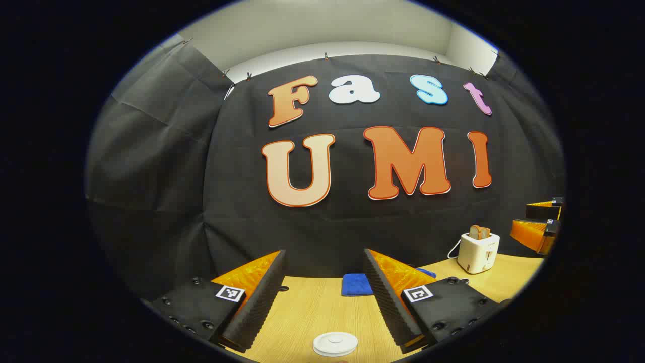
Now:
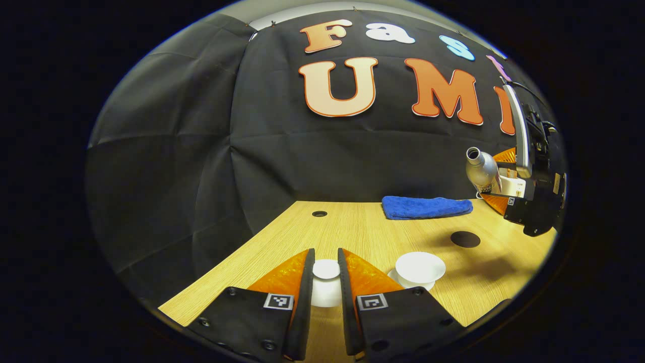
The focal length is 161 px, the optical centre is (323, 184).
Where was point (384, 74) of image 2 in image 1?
[340, 155]
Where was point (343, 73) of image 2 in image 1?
[302, 156]
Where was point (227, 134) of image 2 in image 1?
[200, 211]
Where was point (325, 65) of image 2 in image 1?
[285, 146]
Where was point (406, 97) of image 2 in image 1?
[363, 179]
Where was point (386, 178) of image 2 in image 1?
[344, 259]
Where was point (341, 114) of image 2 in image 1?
[299, 204]
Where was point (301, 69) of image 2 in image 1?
[264, 150]
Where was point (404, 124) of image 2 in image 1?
[361, 209]
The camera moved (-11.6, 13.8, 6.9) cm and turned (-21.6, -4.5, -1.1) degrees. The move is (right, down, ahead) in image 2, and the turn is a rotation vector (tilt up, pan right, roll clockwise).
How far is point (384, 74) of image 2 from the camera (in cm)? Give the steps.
Match in image 1: (340, 155)
Lens distortion: too large to triangulate
Depth ~ 45.6 cm
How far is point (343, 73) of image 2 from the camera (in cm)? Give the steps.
Match in image 1: (302, 156)
Lens distortion: too large to triangulate
Depth ~ 50.2 cm
